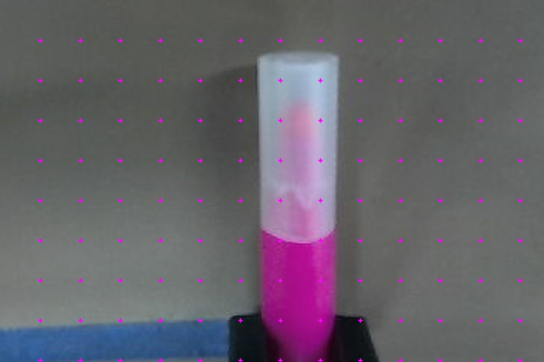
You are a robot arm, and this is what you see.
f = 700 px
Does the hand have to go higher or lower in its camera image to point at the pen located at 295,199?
up
